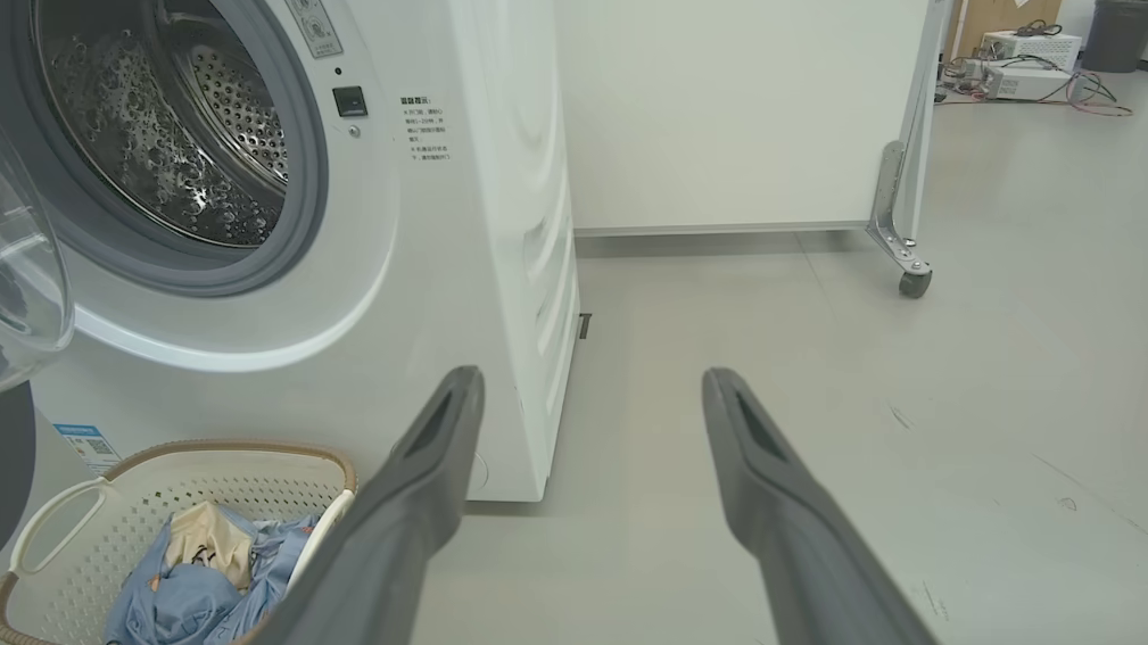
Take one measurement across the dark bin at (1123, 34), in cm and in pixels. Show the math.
True span ≈ 21.2 cm
Edges: (1091, 26), (1147, 40)
Apparent span = √((1147 − 1091)² + (40 − 26)²) = 58 px
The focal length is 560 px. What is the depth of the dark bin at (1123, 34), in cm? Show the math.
Depth = focal length × true span / apparent span = 560 × 21.2 / 58 = 204.7 cm
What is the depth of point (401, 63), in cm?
36.8
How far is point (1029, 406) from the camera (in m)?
0.68
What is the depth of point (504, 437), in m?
0.54
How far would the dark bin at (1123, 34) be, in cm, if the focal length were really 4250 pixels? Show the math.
Depth = focal length × true span / apparent span = 4250 × 21.2 / 58 = 1553.4 cm
